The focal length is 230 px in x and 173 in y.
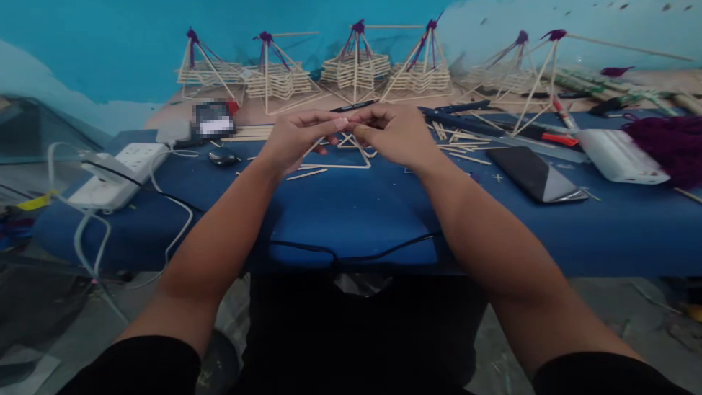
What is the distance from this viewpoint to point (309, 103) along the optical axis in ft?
1.874

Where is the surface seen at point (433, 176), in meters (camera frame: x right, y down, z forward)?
(0.096, -0.034, 0.294)

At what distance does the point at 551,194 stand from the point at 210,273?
50.2cm

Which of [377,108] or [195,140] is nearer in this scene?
[377,108]

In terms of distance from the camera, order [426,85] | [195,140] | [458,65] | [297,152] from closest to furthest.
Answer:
[297,152]
[195,140]
[426,85]
[458,65]

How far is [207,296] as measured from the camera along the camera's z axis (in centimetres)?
25.6

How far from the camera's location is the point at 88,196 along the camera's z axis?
32.4 centimetres

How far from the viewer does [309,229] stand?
0.335 meters

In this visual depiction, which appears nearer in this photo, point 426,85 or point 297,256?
point 297,256

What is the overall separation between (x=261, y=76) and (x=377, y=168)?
0.413 meters

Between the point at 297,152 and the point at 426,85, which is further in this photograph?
the point at 426,85

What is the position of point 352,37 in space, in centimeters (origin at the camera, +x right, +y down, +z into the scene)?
(0.0, -47.0, 52.1)

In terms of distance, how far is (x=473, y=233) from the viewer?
0.958ft

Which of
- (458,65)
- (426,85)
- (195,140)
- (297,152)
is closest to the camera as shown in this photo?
(297,152)

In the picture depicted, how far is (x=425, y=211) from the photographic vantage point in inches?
14.09

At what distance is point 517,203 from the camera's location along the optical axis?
39.8cm

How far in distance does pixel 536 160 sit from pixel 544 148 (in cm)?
4.8

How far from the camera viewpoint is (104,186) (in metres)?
0.338

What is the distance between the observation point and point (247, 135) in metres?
0.479

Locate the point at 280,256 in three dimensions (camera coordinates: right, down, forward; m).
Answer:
(-0.110, 0.122, 0.350)

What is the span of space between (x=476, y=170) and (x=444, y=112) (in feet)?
0.660

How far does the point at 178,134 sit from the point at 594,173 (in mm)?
783

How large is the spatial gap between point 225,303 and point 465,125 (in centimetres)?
121.9
